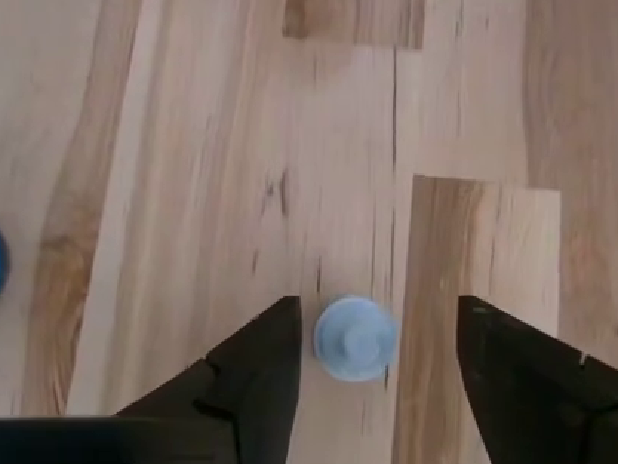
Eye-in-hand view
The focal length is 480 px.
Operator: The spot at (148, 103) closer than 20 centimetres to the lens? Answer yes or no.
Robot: Yes
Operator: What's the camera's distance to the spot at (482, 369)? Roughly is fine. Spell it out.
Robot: Nine centimetres
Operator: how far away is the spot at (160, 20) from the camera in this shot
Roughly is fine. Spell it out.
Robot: Fifteen centimetres
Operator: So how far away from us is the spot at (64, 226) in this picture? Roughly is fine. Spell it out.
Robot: Fourteen centimetres
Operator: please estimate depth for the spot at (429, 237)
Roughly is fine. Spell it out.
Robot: Fourteen centimetres
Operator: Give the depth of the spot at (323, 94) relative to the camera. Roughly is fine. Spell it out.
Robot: Fourteen centimetres
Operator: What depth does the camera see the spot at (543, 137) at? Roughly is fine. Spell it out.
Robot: Fourteen centimetres
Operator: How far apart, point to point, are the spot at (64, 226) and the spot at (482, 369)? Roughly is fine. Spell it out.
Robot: Twelve centimetres
